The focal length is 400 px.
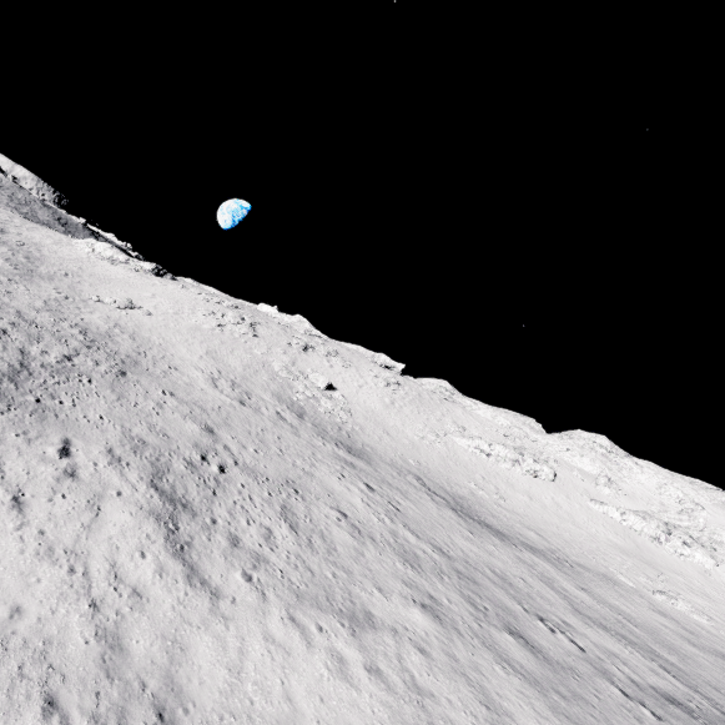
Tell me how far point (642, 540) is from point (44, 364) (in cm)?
5198

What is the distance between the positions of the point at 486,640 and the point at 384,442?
25257 mm

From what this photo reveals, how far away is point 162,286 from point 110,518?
47995mm

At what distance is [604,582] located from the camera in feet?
98.8

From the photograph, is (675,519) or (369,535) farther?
(675,519)

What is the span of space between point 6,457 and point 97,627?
678cm

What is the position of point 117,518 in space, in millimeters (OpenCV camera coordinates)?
(-7503, 4801, 11879)

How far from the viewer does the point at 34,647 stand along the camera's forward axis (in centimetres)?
754

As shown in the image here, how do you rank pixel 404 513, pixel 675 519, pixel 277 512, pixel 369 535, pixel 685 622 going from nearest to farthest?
pixel 277 512
pixel 369 535
pixel 404 513
pixel 685 622
pixel 675 519

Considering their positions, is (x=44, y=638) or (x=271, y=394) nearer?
(x=44, y=638)

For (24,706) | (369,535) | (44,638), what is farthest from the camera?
(369,535)

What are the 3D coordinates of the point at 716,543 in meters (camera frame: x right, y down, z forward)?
(37.55, 19.34, 43.64)

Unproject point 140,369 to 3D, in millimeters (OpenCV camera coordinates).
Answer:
(-14166, 535, 24865)

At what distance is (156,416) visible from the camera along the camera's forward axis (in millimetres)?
19525

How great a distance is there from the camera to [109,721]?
7.02 meters

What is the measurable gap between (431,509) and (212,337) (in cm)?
2842

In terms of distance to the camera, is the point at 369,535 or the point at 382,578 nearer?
the point at 382,578

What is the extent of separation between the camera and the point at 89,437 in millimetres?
15023

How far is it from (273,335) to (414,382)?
24945 mm

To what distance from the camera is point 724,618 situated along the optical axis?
32240 mm

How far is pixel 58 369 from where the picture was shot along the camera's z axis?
1885cm

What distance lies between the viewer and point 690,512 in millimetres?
47077

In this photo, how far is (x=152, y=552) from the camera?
37.2ft
